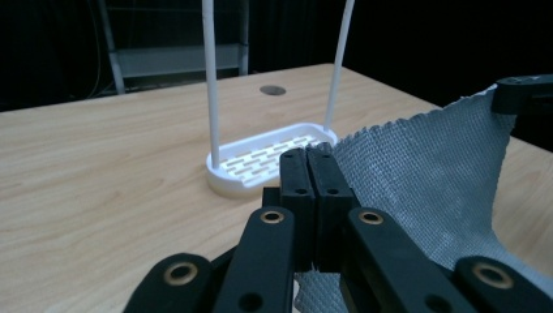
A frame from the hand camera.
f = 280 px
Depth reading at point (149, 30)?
1732 millimetres
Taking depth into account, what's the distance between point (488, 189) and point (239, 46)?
1715 millimetres
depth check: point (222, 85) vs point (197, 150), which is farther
Point (222, 85)
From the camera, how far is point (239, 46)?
1735 millimetres
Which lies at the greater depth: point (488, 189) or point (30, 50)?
Point (30, 50)
